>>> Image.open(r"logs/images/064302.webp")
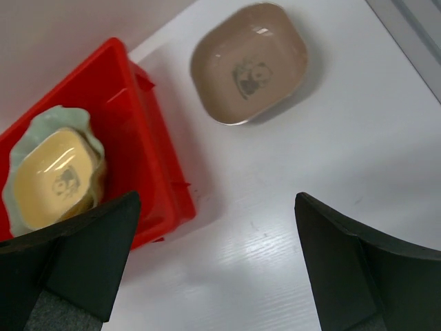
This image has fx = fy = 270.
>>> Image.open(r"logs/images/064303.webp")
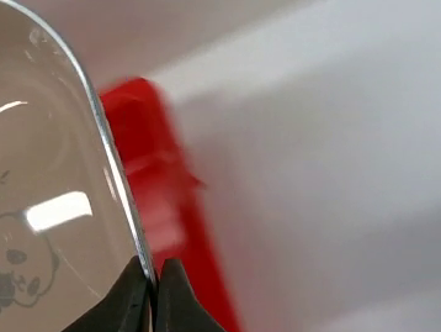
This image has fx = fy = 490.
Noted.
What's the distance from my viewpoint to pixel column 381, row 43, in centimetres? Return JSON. {"result_cm": 32.5}
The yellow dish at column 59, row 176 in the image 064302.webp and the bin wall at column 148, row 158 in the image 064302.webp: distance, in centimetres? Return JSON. {"result_cm": 23.5}
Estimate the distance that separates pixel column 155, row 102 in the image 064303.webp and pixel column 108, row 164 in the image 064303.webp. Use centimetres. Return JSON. {"result_cm": 12.1}
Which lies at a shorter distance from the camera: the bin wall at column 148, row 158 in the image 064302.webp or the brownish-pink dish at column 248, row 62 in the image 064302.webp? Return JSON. {"result": "bin wall"}
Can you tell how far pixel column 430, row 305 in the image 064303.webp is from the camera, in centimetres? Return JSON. {"result_cm": 27.7}
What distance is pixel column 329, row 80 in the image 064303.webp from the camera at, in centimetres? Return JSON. {"result_cm": 32.7}
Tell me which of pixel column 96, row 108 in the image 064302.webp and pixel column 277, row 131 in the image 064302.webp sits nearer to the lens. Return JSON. {"result": "pixel column 277, row 131 in the image 064302.webp"}
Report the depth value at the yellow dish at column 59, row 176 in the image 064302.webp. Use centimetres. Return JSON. {"result_cm": 45.3}
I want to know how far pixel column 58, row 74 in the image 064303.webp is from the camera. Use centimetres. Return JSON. {"result_cm": 16.4}
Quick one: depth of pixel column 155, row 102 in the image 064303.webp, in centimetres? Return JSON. {"result_cm": 27.5}
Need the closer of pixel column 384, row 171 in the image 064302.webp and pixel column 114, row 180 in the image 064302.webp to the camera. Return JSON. {"result": "pixel column 384, row 171 in the image 064302.webp"}
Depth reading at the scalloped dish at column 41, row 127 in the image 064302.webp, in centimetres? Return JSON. {"result_cm": 44.2}
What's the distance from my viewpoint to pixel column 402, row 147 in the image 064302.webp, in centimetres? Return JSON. {"result_cm": 27.8}
